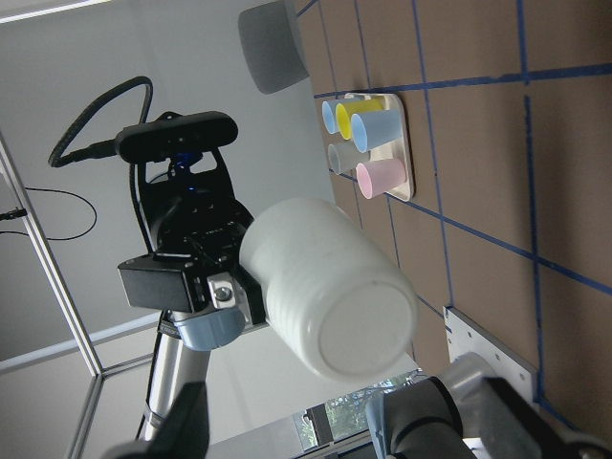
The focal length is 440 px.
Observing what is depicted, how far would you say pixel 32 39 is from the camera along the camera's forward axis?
74.89 inches

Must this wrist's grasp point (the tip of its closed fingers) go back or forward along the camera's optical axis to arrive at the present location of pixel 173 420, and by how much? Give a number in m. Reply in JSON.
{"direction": "back", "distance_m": 0.039}

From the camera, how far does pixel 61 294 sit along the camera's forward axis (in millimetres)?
1395

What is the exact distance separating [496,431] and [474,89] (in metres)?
0.58

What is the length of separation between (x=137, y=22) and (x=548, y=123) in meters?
1.93

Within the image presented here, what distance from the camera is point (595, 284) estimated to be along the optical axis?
1.683ft

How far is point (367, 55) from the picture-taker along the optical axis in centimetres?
92.8

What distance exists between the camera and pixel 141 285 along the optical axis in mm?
318

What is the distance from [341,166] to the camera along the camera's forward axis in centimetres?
106.2

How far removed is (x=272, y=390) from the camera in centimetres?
227.4

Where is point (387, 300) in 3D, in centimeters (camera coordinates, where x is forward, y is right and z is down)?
(23.1, 4.2, 3.6)

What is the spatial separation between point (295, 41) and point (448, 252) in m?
1.37

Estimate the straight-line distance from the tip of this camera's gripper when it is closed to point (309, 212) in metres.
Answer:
0.13

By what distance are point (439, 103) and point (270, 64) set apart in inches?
53.36

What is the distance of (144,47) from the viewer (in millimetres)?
1966

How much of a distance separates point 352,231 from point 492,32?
43.7cm

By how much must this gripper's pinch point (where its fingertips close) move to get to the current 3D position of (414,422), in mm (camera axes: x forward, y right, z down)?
(531, 155, 241)

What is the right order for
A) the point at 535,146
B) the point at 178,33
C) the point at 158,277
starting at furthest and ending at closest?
the point at 178,33 → the point at 535,146 → the point at 158,277

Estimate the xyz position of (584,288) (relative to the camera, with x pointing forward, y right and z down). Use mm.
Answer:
(530, 332, 69)

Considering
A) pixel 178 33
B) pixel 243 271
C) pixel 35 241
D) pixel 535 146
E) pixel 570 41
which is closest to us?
pixel 243 271

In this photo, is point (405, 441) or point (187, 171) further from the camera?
point (405, 441)

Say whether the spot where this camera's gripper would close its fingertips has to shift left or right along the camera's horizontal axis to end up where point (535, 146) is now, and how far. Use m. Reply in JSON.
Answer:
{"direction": "right", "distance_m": 0.267}

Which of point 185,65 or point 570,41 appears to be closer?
point 570,41

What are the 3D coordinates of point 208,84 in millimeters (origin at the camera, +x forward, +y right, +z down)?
(2039, -452, -673)

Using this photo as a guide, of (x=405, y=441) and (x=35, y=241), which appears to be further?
(x=35, y=241)

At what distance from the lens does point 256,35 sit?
1.88 meters

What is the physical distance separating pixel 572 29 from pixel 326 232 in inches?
14.86
